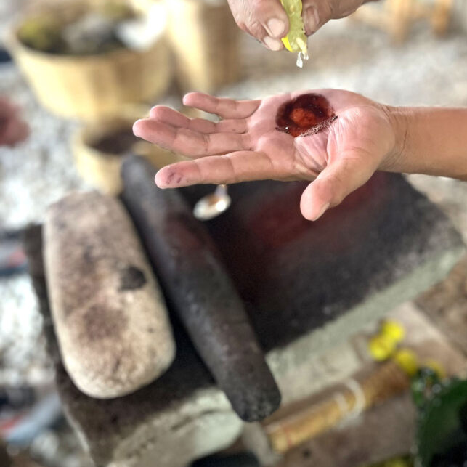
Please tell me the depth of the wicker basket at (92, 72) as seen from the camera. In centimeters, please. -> approximately 184.5 cm
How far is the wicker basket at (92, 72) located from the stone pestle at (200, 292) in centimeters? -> approximately 103.6 cm
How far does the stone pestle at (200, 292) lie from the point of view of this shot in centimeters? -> approximately 93.9 cm
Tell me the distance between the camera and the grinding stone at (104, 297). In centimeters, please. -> approximately 94.1 cm
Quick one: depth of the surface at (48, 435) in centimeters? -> approximately 131.7 cm
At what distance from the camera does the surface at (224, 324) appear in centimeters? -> approximately 91.1 cm
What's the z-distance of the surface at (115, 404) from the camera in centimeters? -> approximately 91.1 cm
